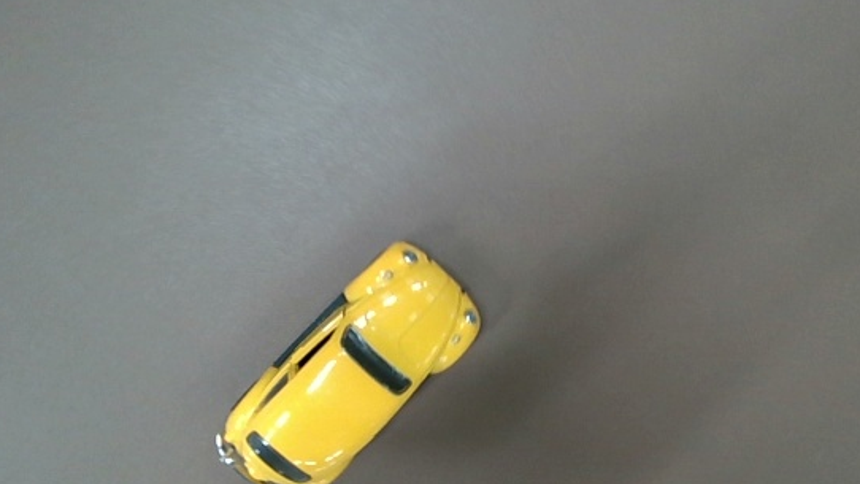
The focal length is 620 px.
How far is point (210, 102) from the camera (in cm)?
21.4
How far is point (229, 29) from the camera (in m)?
0.21
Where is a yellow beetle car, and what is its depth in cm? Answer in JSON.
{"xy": [402, 322], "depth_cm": 21.2}
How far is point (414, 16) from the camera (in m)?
0.22
